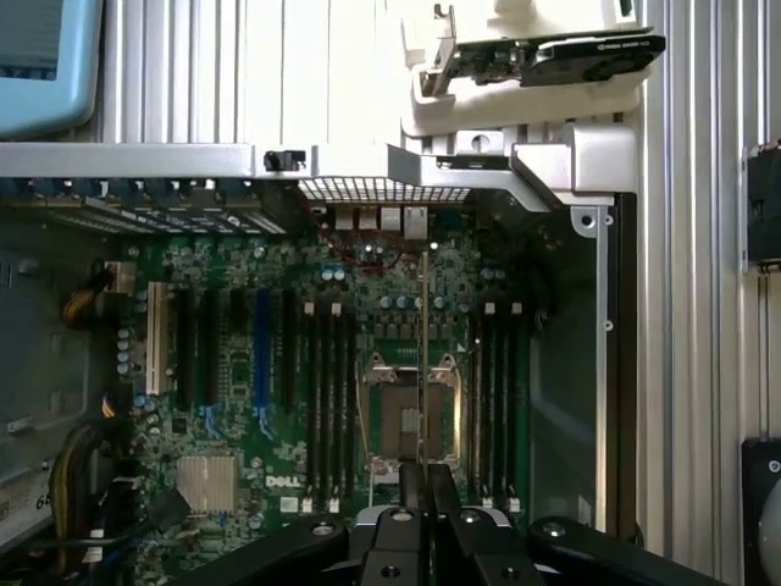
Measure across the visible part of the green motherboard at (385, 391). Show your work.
Physical span ≈ 30.9 cm
Edges: (133, 413), (527, 379)
Span in pixels = √((527 − 133)² + (413 − 379)²) = 395 px
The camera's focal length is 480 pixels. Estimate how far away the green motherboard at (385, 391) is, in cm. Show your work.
Depth = focal length × physical span ÷ span in pixels = 480 × 30.9 ÷ 395 = 37.5 cm
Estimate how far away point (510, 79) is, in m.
0.368
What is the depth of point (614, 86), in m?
0.380
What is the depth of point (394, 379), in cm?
37.6
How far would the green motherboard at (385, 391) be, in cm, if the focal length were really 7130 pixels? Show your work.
Depth = focal length × physical span ÷ span in pixels = 7130 × 30.9 ÷ 395 = 557.8 cm
